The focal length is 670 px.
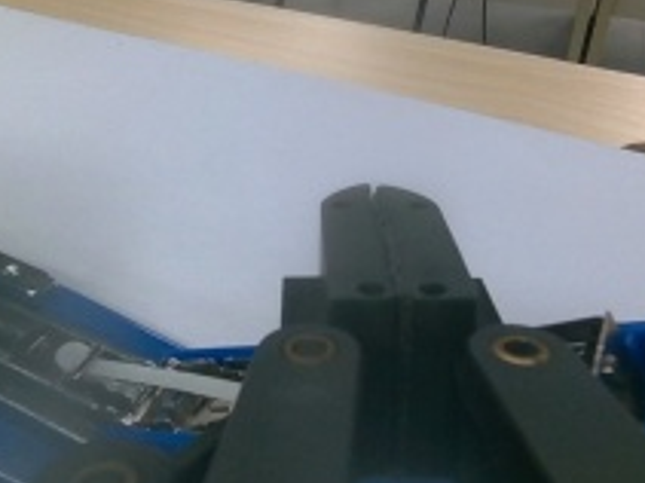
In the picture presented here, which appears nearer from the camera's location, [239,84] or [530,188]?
[530,188]

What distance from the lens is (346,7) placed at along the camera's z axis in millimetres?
1892

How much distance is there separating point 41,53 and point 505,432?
32.9 cm

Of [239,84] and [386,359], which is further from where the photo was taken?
[239,84]

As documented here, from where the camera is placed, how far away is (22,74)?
31.1cm

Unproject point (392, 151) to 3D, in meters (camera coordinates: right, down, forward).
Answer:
(0.027, -0.036, 0.260)

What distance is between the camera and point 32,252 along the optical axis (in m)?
0.22

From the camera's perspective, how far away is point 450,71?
34.5 centimetres

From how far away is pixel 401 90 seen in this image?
0.33 m

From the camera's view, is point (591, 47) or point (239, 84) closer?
point (239, 84)

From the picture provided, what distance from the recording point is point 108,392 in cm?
14.5

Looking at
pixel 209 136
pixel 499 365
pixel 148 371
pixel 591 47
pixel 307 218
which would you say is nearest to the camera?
pixel 499 365

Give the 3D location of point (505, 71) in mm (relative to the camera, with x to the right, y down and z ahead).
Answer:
(96, -89, 343)

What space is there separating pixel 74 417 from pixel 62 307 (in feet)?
0.16

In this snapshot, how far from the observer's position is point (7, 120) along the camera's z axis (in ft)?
0.93

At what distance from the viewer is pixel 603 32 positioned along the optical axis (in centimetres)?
127.9

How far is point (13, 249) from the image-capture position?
224 mm

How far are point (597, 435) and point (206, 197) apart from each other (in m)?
0.20

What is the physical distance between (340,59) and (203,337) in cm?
20.9

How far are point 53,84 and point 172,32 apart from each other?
102mm

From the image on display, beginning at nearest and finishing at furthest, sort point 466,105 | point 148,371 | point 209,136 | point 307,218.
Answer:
point 148,371
point 307,218
point 209,136
point 466,105

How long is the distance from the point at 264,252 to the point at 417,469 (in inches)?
5.81

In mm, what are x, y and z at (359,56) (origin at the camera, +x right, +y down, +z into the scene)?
(20, -101, 358)
